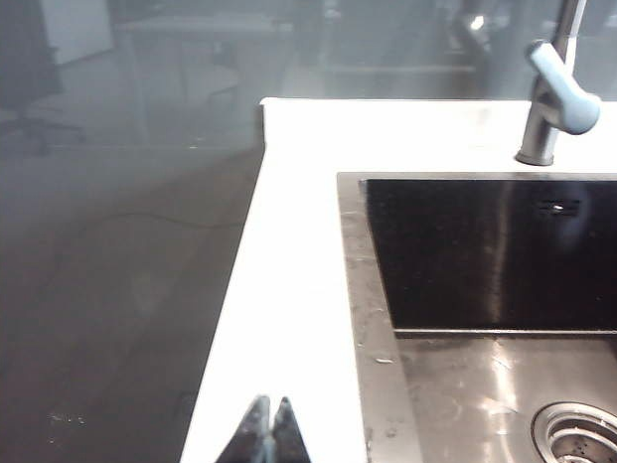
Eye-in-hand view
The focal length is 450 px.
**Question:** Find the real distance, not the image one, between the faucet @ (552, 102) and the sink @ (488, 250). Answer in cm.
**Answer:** approximately 17.3 cm

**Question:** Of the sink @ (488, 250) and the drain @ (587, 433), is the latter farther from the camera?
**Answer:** no

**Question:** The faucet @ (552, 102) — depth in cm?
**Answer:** approximately 47.6 cm

